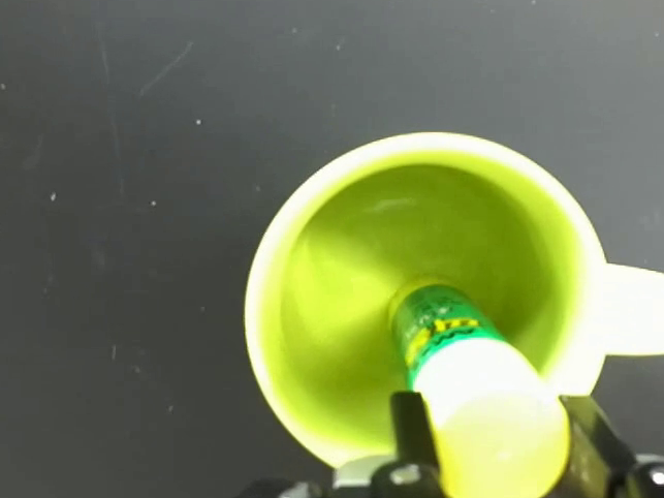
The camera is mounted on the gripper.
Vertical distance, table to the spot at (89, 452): 0.0 cm
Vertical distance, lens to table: 27.2 cm
